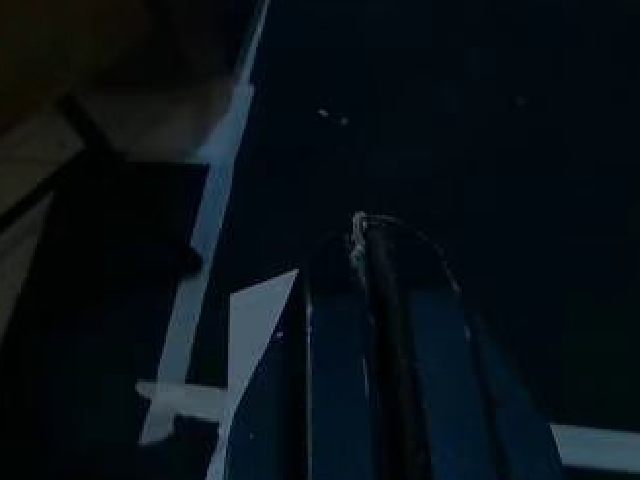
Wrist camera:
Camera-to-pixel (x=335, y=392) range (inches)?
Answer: 3.0
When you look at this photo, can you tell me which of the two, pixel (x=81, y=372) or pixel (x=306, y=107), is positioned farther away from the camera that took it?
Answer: pixel (x=306, y=107)
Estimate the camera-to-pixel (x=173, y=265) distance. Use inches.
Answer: 35.2
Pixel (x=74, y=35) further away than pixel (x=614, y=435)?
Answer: No
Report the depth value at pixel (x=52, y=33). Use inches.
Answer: 19.2
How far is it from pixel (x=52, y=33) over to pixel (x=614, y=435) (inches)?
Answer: 22.7
